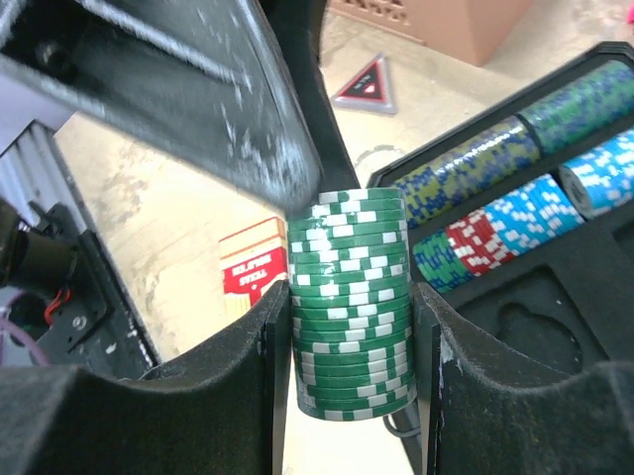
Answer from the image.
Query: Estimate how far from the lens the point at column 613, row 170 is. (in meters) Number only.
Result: 0.234
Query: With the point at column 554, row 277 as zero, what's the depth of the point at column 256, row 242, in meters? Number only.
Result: 0.153
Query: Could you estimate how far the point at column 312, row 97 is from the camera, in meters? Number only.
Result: 0.176
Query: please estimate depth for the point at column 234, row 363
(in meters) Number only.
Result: 0.079
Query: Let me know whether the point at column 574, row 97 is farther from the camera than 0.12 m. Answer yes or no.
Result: Yes.
